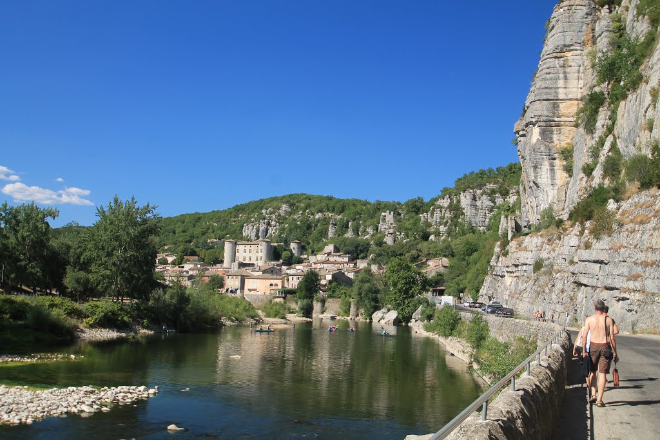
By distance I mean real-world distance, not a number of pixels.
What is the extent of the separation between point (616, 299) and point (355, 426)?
498 inches

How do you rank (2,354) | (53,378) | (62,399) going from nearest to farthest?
(62,399), (53,378), (2,354)

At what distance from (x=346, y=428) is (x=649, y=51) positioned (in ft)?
89.6

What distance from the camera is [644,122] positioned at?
25000 millimetres

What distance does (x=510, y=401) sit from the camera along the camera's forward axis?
5.89m

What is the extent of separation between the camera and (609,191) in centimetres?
2816

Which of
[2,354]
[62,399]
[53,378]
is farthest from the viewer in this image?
[2,354]

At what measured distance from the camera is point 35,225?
45438 millimetres

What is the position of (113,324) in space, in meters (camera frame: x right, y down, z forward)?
(-18.39, 8.88, 41.91)

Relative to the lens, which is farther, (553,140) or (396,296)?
(396,296)

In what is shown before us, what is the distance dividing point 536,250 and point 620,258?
16.3 metres

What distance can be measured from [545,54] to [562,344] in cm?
3752

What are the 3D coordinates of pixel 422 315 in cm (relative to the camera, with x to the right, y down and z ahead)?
(1087, 1121, 5791)

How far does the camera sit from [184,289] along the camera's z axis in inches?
2128

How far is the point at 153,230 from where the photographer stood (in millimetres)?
47375

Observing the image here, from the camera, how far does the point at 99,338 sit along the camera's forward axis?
3794cm

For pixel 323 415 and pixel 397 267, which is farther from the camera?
pixel 397 267

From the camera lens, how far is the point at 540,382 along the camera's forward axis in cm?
721

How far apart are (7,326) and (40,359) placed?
733cm

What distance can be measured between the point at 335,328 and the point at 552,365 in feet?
168

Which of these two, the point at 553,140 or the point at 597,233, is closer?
the point at 597,233

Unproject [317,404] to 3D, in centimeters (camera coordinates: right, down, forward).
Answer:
(-53, 782, 2084)

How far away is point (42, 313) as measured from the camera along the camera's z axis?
34.4 metres
